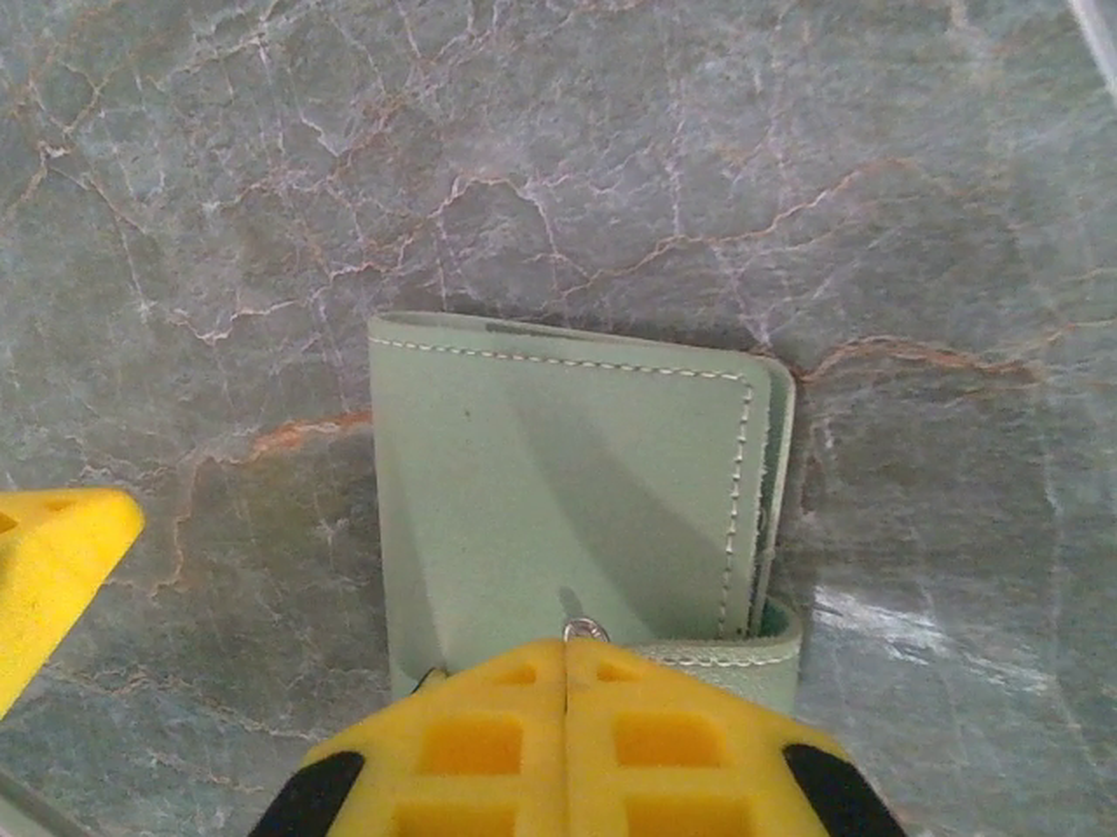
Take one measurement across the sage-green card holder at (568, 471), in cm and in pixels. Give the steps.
True size ≈ 7.4 cm
Edges: (380, 503), (777, 517)
Size in pixels = √((777 − 380)² + (517 − 503)²) = 397 px
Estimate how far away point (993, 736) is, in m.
0.11
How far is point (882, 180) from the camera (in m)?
0.10
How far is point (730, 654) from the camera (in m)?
0.10
